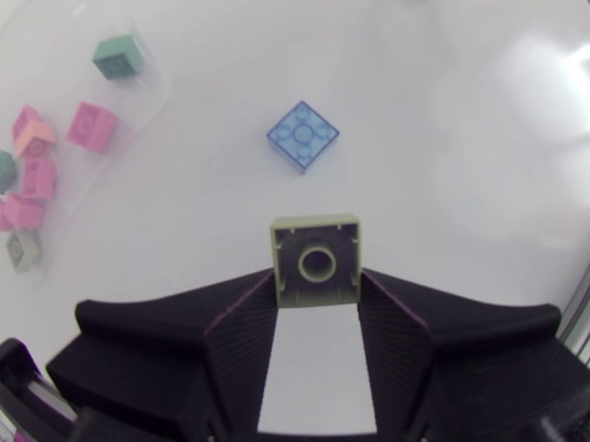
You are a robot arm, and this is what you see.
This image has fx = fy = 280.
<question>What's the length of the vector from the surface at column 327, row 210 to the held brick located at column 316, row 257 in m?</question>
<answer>~0.08 m</answer>
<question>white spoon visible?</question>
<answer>nope</answer>
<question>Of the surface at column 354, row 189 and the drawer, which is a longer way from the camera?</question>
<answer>not in frame</answer>
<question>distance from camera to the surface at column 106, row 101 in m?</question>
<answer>~0.18 m</answer>
